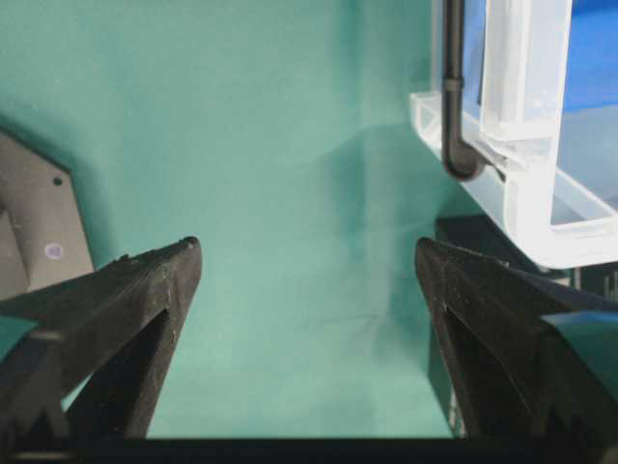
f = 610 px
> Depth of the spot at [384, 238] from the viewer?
Around 43.4 cm.
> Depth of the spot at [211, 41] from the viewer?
Around 36.1 cm.
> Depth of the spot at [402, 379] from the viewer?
Around 48.9 cm.
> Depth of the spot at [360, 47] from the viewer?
Around 37.7 cm.
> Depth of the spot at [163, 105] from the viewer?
Around 37.2 cm.
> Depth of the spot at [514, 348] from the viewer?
Around 9.9 cm.
